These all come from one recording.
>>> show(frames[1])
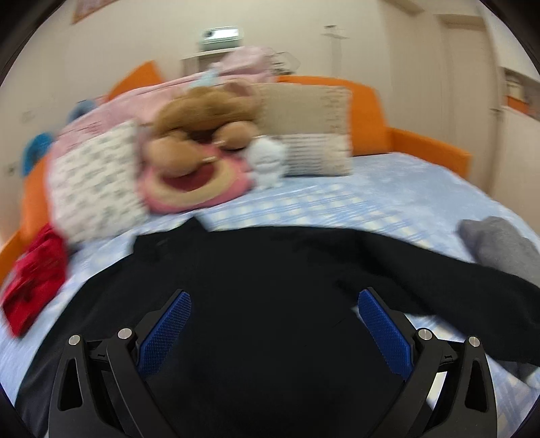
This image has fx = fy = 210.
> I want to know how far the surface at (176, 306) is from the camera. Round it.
10 cm
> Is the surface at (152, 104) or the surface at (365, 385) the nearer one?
The surface at (365, 385)
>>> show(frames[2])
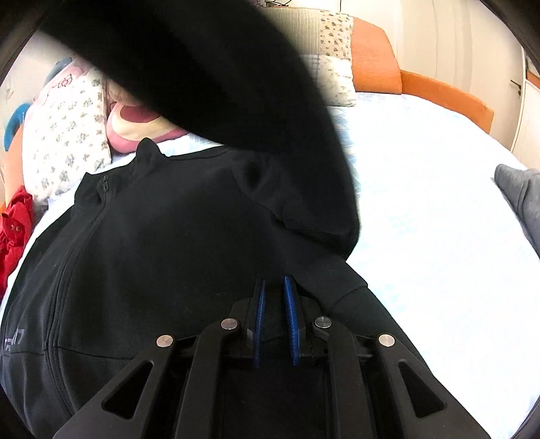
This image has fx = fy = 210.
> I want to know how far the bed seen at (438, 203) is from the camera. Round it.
15 cm
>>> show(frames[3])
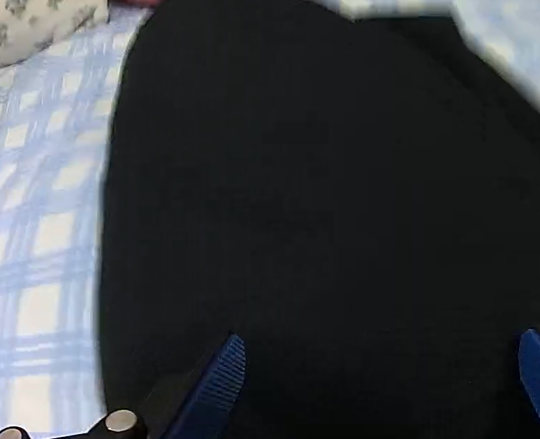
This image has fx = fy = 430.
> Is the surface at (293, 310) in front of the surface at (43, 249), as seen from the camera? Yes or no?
Yes
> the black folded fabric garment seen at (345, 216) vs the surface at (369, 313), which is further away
The black folded fabric garment seen at (345, 216)
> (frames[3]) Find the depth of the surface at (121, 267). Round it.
17 cm
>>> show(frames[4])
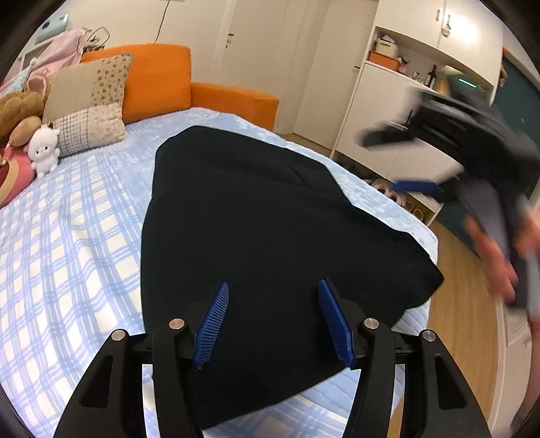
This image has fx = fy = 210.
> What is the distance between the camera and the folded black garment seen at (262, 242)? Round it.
16 cm
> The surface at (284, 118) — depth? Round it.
204 cm
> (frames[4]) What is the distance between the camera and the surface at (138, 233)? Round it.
25 cm
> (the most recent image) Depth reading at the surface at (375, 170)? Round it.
139 cm
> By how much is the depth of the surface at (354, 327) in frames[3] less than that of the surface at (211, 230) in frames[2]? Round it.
2 cm
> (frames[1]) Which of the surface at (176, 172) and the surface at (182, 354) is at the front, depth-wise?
The surface at (182, 354)
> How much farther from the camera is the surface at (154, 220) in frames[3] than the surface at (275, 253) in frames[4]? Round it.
2 cm
